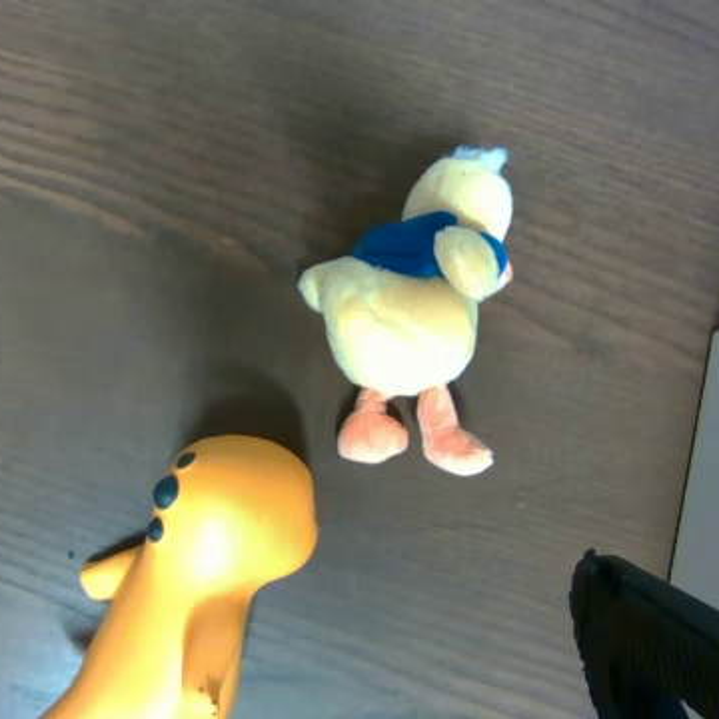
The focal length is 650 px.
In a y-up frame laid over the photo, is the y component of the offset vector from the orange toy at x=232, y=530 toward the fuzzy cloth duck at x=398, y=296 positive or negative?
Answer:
positive
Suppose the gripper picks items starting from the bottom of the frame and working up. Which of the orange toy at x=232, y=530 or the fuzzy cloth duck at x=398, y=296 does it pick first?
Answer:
the orange toy
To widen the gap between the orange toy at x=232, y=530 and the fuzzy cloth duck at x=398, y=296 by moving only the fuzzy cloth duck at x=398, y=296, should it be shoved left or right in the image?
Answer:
right
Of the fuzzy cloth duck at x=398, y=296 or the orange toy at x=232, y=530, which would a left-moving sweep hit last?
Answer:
the orange toy
